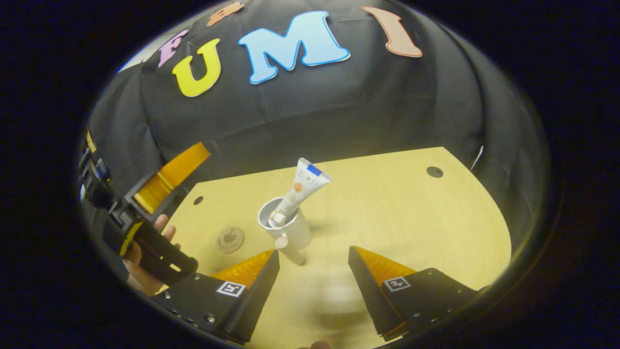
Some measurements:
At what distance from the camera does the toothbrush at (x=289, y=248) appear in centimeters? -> Roughly 20.1 cm.
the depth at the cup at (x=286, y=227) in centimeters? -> 23.2 cm or so.
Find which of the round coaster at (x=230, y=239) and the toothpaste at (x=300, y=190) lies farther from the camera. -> I think the round coaster.
